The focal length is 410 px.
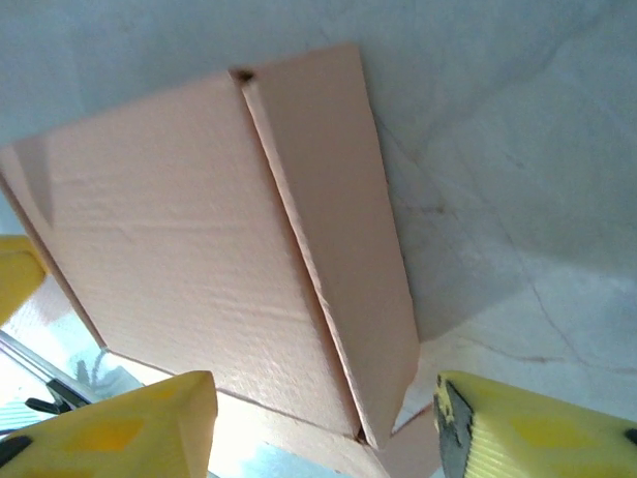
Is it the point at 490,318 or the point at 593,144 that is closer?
the point at 593,144

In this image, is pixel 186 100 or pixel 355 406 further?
pixel 355 406

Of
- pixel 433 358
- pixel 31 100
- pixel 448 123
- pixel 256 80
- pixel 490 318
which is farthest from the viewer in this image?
pixel 31 100

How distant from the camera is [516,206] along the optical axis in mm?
101

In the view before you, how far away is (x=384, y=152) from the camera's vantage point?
0.11 metres

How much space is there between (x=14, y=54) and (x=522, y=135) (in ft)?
0.73

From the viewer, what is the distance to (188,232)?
10.7 centimetres

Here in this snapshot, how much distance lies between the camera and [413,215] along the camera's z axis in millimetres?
119

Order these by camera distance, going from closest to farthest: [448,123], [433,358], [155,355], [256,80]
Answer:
1. [256,80]
2. [448,123]
3. [433,358]
4. [155,355]

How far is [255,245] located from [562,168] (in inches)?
2.85

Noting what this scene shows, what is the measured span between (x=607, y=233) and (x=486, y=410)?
5.4cm

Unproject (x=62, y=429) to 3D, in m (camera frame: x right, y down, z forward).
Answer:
(-0.042, 0.031, 0.066)

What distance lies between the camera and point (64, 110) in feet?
0.63

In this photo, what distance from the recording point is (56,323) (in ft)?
1.23

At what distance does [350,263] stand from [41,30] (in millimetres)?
173

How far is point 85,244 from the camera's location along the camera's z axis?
14.7 centimetres

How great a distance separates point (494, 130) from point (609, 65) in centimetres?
2.4

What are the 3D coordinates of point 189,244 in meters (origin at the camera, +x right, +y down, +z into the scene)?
(-0.035, 0.002, 0.109)

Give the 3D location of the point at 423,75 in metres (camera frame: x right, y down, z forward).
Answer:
(0.026, -0.040, 0.098)

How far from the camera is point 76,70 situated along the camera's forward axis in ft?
0.56

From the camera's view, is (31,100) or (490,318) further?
(31,100)

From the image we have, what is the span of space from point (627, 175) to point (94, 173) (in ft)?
0.45

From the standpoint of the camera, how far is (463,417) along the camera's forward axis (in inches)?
3.00
